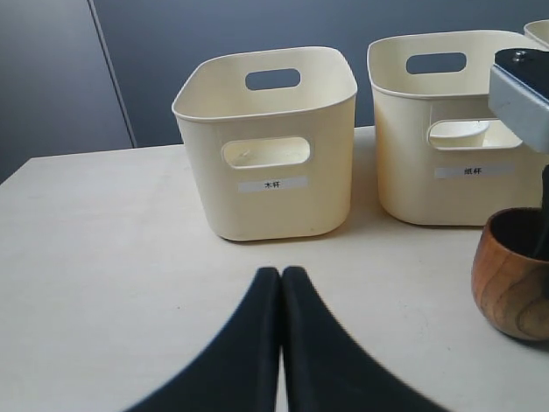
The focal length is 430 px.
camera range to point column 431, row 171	426 millimetres
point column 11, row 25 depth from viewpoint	922 millimetres
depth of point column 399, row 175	448 millimetres
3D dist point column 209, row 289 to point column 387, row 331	170 millimetres
